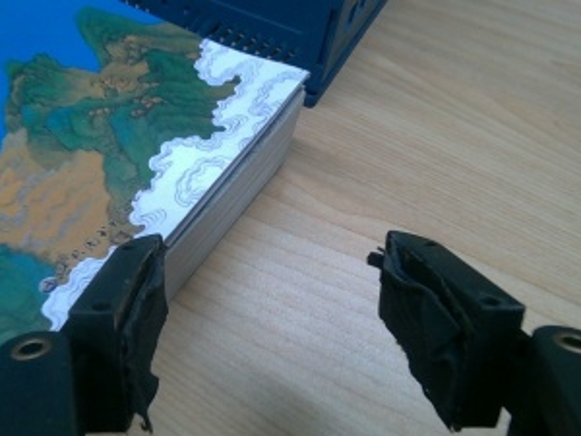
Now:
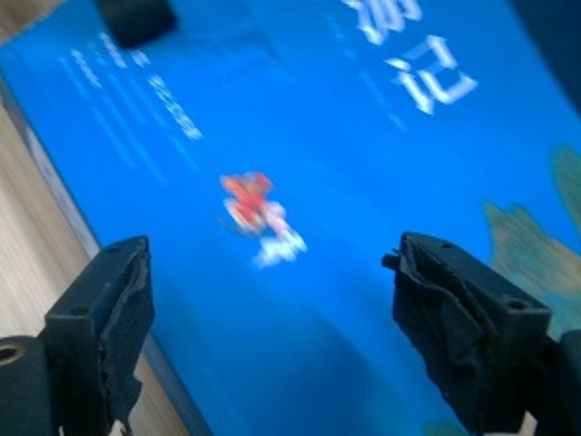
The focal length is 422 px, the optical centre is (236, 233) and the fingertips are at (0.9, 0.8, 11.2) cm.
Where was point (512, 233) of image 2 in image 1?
[28, 75]
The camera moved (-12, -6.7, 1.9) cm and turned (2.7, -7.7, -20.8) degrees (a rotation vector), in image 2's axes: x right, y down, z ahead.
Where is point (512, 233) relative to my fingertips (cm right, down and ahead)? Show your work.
Match in image 1: (28, 75)
Lens distortion: small
Corrected for the turn = (28, 75) rotated by (-2.7, 7.7, 20.8) degrees = (157, 54)
Disparity in x = 157 - 512 = -355 px
Pixels from centre = 157 - 236 = -79 px
Depth = (focal length · move right - pixels from centre · move ahead) / disparity = (422 · (-12) - (-79) · 1.9) / (-355) = (-5064 - (-150.1)) / (-355) = -4913.9 / (-355) = 13.8 cm
Right of the camera = (x - centre x) · depth / focal length = (512 - 236) · 13.8 / 422 = 9.0 cm
Down from the camera = (y - centre y) · depth / focal length = (233 - 233) · 13.8 / 422 = 0.0 cm
Offset = (right, down, depth) - fingertips = (9.0, 0.0, 13.8) - (0.9, 0.8, 11.2) = (8.1, -0.8, 2.6) cm
Between the fingers? no
